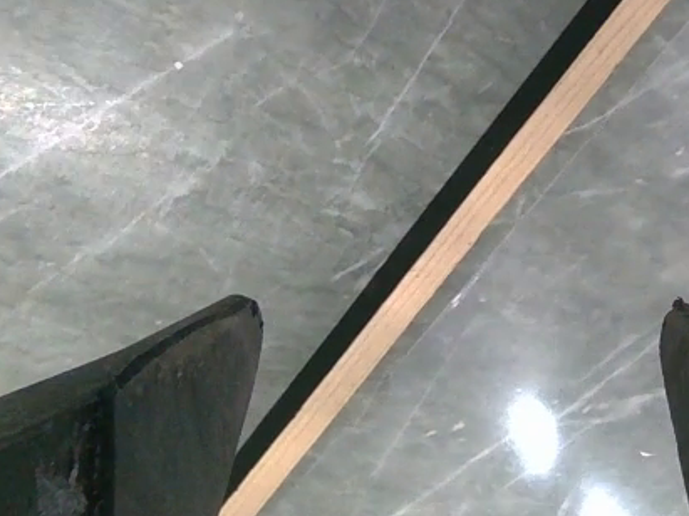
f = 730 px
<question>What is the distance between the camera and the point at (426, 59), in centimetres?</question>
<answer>25.1 cm</answer>
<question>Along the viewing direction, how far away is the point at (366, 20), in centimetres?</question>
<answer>24.2 cm</answer>
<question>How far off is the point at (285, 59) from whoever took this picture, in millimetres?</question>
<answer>247 mm</answer>
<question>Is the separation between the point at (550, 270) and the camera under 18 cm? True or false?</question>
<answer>False</answer>
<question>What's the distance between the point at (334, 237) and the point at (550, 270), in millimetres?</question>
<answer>96 mm</answer>
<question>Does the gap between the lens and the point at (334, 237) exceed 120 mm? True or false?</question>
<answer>True</answer>
